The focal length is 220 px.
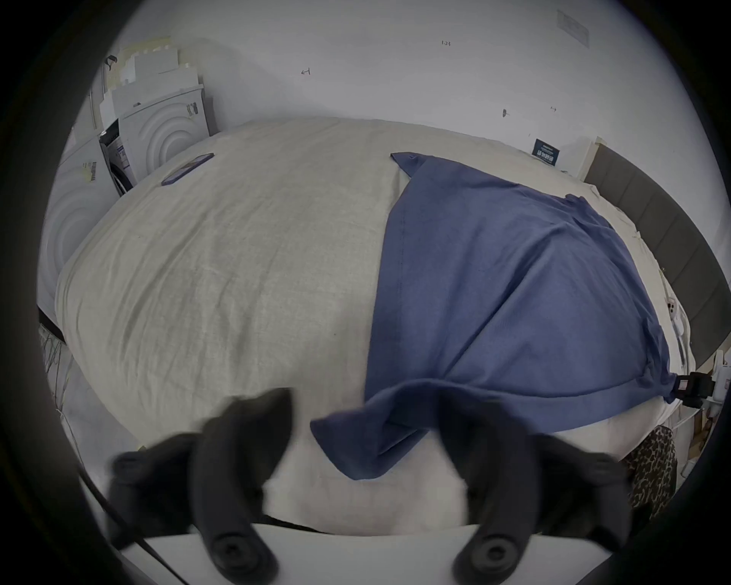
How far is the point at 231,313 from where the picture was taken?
0.152 meters

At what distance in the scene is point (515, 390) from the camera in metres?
0.133

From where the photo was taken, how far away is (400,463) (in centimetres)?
10.5

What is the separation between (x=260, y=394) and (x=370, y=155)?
0.409 metres

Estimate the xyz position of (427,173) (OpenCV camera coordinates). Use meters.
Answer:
(0.092, -0.179, 0.282)

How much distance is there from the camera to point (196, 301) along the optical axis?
0.509ft

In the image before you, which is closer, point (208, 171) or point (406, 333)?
point (406, 333)

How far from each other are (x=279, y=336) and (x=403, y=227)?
6.28 inches

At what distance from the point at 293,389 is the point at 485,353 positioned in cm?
14.3

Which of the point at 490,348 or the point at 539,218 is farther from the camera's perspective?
the point at 539,218

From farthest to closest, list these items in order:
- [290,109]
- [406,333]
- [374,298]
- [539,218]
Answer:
[290,109], [539,218], [374,298], [406,333]

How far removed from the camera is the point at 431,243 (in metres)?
0.204

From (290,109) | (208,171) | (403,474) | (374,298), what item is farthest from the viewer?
(290,109)

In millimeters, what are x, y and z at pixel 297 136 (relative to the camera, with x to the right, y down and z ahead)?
(-189, -430, 471)

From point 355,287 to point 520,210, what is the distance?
307 mm

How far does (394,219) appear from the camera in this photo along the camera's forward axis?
228 millimetres

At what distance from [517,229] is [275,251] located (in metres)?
0.297

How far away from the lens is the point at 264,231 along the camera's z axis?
8.36 inches

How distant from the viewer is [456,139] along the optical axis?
58.3 centimetres

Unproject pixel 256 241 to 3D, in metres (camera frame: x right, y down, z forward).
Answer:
(-0.115, -0.054, 0.202)

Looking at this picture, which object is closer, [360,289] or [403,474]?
[403,474]

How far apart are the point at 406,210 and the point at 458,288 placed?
0.117 m

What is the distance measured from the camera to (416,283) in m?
0.173
